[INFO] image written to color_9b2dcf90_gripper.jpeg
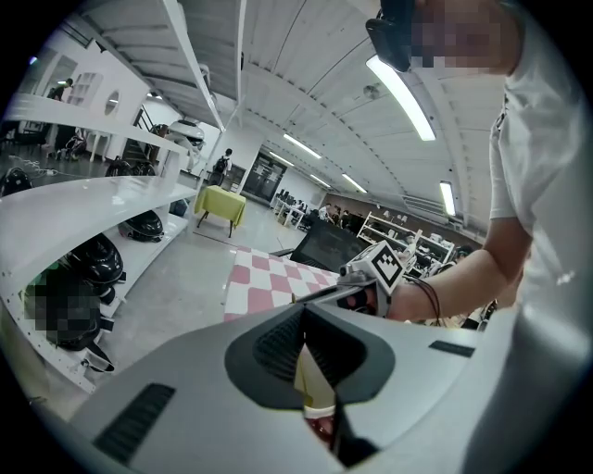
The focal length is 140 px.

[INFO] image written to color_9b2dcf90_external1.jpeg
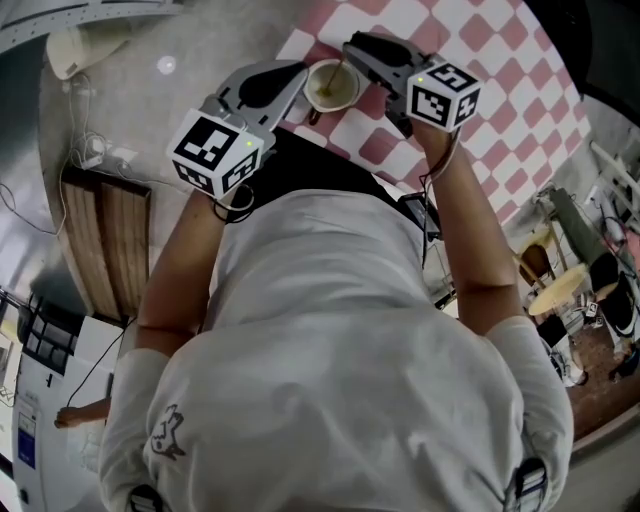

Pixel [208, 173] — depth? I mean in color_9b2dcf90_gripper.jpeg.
13.5 feet
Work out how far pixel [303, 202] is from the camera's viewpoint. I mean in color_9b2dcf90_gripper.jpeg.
16.3 feet
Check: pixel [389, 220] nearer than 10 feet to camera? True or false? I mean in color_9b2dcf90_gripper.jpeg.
false
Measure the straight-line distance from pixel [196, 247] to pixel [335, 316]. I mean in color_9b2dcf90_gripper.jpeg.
6.5 feet
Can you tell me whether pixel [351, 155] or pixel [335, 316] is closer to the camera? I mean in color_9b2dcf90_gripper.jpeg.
pixel [335, 316]
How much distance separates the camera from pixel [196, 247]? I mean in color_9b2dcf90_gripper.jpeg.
5.1 feet
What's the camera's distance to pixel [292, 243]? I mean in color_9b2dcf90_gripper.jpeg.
11.9 feet
